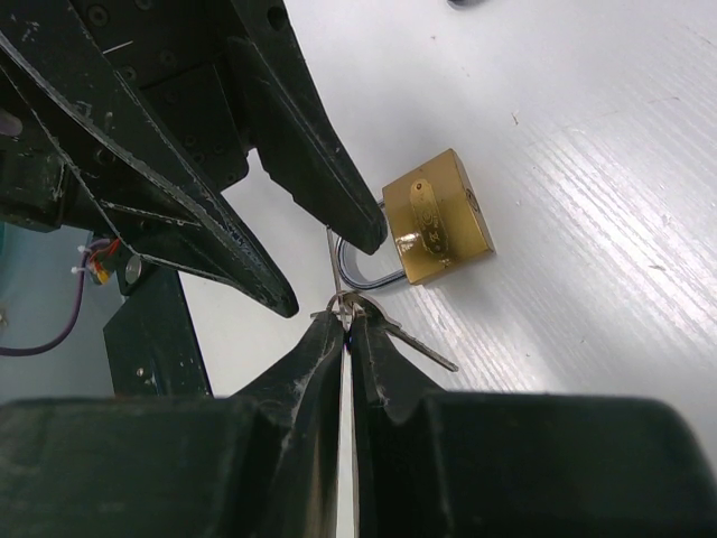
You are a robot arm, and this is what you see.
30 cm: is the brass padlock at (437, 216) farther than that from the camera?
No
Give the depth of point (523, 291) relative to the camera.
22.9 cm
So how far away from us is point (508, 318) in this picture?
23.1 cm
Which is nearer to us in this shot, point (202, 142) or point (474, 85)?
Point (202, 142)
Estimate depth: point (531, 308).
22.5 cm
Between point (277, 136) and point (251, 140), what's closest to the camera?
Point (277, 136)
